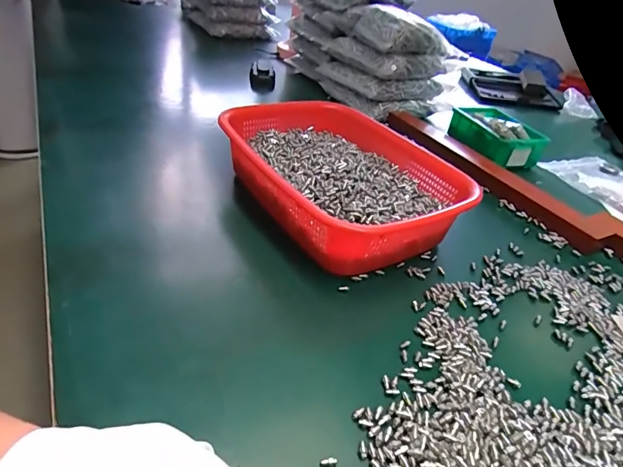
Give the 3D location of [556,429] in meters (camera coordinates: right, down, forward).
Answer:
(0.172, 0.138, 0.281)

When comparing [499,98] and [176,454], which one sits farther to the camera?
[499,98]

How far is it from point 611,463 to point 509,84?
1.009 metres

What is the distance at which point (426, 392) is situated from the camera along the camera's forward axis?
294mm

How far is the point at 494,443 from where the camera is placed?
262 millimetres

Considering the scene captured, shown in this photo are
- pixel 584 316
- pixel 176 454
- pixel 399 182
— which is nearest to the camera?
pixel 176 454

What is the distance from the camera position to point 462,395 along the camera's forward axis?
0.291 m

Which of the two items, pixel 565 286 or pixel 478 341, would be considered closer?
pixel 478 341

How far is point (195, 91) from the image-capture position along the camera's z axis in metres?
1.369

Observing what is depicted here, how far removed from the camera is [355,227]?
1.081 ft

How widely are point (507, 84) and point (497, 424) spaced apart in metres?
1.020

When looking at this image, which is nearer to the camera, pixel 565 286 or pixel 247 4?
pixel 565 286

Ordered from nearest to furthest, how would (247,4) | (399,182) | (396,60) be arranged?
(399,182) → (396,60) → (247,4)

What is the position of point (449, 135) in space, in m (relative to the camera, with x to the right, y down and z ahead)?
(0.248, -0.175, 0.720)

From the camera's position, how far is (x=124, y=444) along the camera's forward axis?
0.639 ft

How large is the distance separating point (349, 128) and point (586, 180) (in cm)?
39.2

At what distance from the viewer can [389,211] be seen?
0.408m

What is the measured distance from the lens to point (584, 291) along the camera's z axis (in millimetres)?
413

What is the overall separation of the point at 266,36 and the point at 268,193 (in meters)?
0.972

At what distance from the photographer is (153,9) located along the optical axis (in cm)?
138.2

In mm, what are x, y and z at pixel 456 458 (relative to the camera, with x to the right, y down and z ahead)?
(91, 141, 250)

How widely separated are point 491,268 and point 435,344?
0.143m

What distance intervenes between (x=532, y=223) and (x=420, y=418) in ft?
1.168
